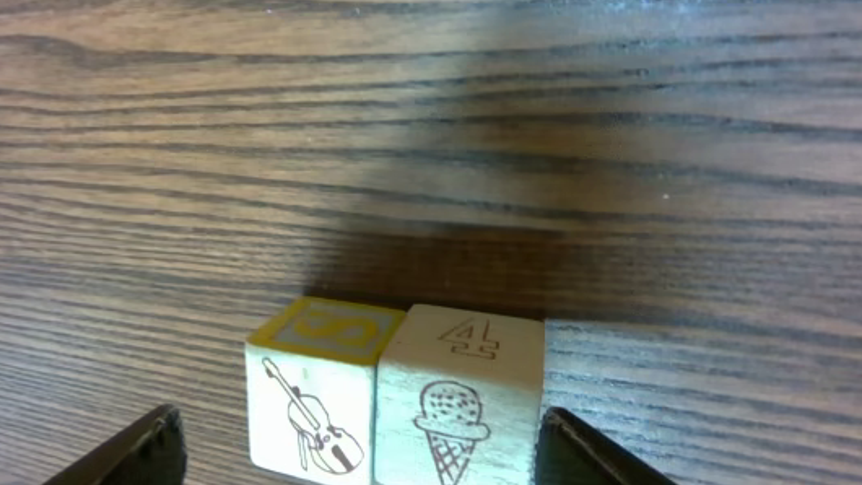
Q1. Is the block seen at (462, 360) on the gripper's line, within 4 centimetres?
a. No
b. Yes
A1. b

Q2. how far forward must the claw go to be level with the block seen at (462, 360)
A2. 11 millimetres

